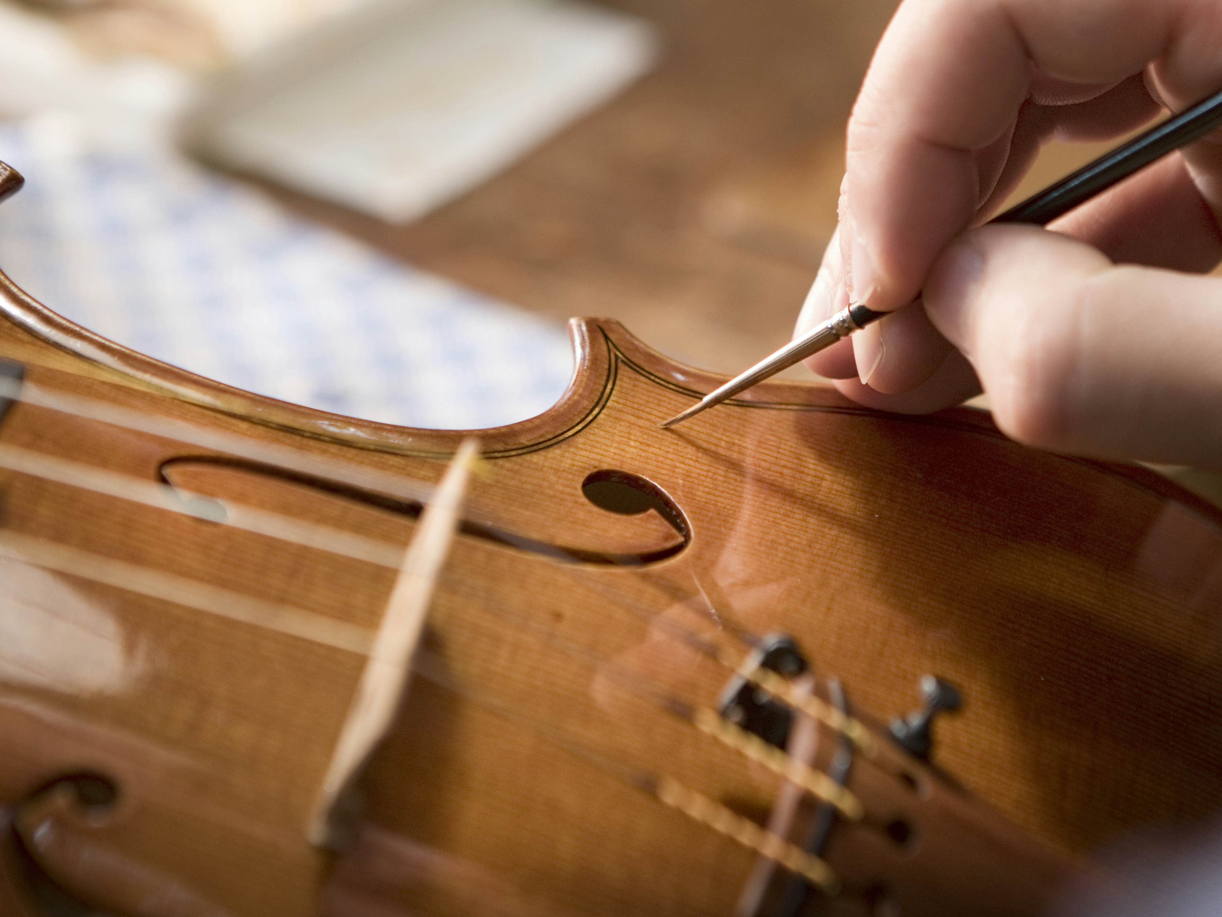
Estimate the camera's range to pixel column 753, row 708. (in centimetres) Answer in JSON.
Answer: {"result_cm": 26.9}
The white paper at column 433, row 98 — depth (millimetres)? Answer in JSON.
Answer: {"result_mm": 508}
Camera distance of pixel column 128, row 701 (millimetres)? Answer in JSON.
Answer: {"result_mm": 263}
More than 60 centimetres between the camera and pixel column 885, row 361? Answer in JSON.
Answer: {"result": false}
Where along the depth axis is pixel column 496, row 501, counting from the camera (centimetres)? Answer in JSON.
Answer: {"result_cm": 29.4}
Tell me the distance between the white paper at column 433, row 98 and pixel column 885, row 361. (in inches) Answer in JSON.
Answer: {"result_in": 9.3}
